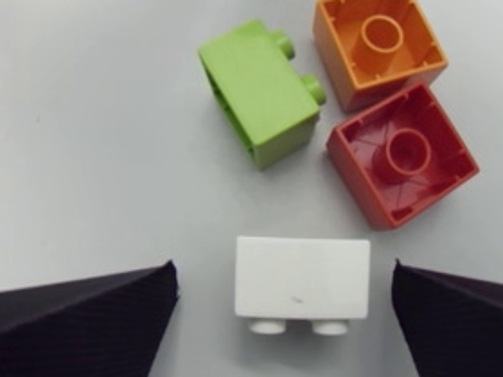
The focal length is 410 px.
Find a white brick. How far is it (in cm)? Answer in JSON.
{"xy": [300, 280], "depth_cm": 9.2}
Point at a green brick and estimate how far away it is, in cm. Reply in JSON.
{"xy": [259, 92], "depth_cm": 10.0}
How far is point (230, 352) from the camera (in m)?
0.12
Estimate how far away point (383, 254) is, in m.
0.12
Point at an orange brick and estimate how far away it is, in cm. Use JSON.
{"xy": [381, 42], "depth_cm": 12.2}
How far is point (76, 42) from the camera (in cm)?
13.6
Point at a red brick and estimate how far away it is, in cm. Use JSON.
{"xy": [403, 151], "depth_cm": 11.5}
